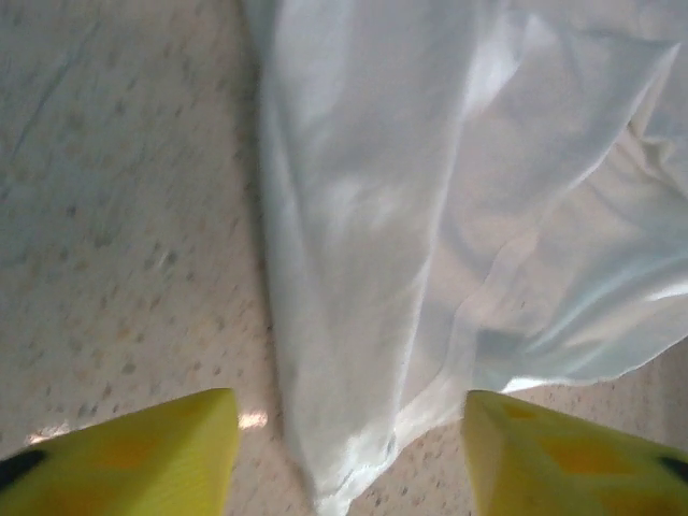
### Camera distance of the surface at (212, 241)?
15.3 cm

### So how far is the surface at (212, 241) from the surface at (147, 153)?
3.7 cm

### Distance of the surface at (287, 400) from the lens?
17.1 cm

